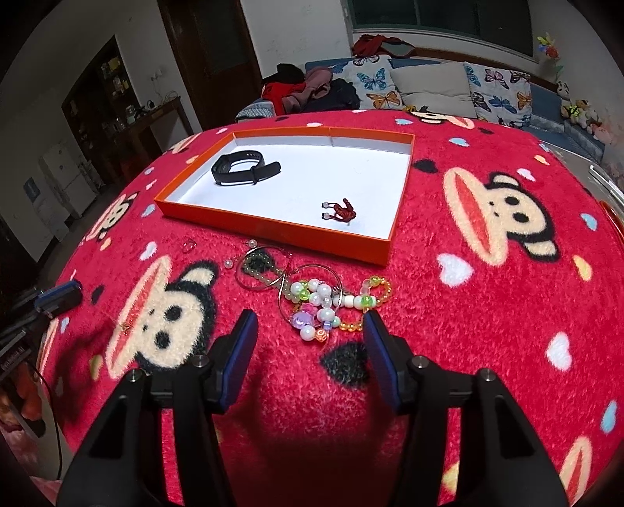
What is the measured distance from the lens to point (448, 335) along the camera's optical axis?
13.4 cm

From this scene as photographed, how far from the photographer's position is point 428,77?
116.2cm

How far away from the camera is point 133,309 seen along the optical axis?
0.629 feet

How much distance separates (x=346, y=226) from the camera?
213 millimetres

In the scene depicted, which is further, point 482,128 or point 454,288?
point 482,128

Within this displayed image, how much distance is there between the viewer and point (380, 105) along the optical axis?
130.7 cm

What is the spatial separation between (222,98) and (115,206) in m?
2.244

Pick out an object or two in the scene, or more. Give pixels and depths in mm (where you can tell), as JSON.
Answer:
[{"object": "black wristband", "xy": [244, 169]}, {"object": "orange tray", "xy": [273, 230], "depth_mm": 200}, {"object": "small red ornament", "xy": [341, 211], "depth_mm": 217}, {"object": "small ring", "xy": [190, 247]}]

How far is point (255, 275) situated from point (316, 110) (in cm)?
140.0

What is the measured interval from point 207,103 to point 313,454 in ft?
9.293

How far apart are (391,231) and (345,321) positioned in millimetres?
70

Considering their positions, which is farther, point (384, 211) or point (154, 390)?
point (384, 211)

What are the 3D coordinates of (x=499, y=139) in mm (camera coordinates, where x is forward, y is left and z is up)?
(285, -324, 200)

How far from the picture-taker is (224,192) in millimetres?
290

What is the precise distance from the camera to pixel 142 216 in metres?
0.317

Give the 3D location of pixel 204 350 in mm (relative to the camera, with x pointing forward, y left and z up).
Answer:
(154, 80, -71)

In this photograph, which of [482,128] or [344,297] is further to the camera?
[482,128]

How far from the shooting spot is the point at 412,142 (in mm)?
253
